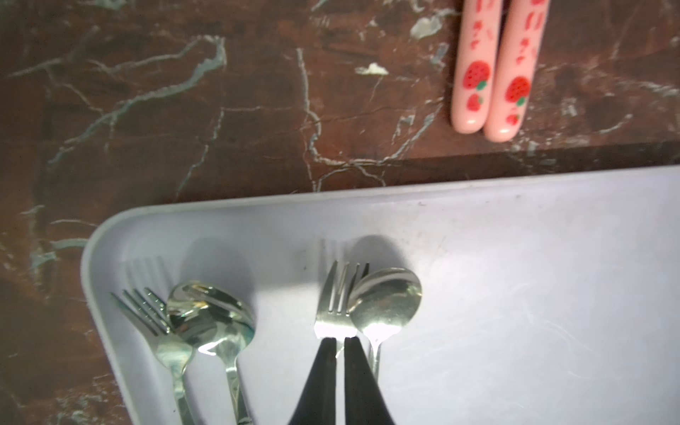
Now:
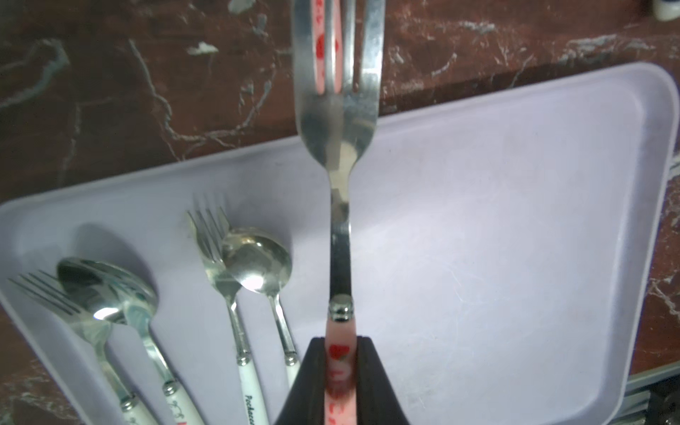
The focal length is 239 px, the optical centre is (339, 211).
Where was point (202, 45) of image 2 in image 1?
[372, 65]
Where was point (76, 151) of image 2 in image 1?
[207, 158]
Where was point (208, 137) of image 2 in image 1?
[351, 164]
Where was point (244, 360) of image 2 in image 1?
hidden
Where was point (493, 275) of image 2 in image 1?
[609, 350]
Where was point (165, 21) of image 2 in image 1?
[341, 34]
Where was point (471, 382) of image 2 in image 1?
out of view
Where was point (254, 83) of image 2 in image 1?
[415, 114]
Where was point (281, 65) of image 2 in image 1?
[448, 99]
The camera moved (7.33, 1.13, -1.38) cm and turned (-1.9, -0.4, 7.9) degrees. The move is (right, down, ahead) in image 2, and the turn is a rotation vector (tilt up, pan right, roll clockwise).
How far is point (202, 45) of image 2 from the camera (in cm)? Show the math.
In image 1: (372, 65)
Lens distortion: small, but non-square pixels can throw off triangulation
Depth: about 11.6 cm
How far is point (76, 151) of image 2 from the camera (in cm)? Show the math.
In image 1: (207, 158)
Lens distortion: small
With the camera's turn undone = (207, 158) rotated by (1.9, 0.4, -7.9) degrees = (202, 169)
Parallax in x = 202 - 76 = 126 px
Pixels from centre = 202 - 339 = -137 px
Depth = (focal length * move right - pixels from centre * move ahead) / parallax = (239 * 7.33 - (-137) * (-1.38)) / 126 = (1751.87 - 189.06) / 126 = 1562.81 / 126 = 12.4 cm
